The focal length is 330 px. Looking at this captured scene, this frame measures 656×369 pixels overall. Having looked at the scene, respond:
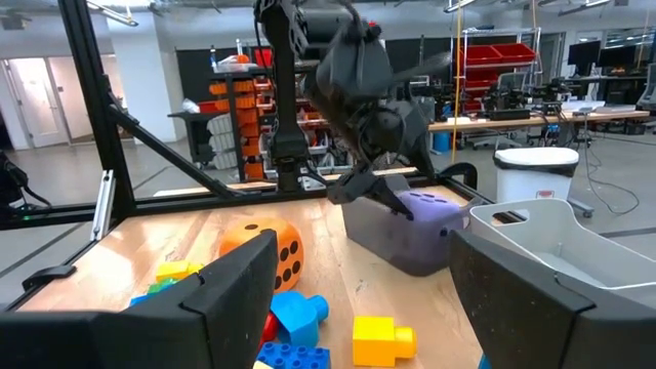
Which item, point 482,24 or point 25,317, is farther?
point 482,24

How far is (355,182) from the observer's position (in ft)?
1.260

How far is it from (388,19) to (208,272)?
16.300ft

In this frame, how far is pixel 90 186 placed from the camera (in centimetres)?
310.8

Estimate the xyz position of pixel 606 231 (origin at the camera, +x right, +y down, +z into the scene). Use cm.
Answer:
(188.5, 29.7, 224.3)

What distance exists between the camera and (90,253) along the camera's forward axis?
21.85 inches

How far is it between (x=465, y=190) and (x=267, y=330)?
536 mm

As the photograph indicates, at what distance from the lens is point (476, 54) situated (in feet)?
12.231

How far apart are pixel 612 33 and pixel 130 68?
6665 mm

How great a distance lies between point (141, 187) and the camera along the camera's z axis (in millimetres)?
3151

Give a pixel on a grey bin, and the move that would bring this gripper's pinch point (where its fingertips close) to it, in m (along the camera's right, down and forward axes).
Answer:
[395, 247], offset (0.079, 0.063, 0.344)

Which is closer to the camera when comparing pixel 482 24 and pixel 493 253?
pixel 493 253

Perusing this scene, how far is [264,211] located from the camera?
69.9 cm

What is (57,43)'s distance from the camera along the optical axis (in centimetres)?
434.9

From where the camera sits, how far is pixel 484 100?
263.9cm

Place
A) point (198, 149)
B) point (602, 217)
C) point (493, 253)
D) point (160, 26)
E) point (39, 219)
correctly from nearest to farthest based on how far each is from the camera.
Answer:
1. point (493, 253)
2. point (39, 219)
3. point (602, 217)
4. point (198, 149)
5. point (160, 26)

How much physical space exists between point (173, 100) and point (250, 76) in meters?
2.745

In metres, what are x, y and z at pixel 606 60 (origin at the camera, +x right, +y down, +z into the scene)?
(3.764, -1.719, 4.482)
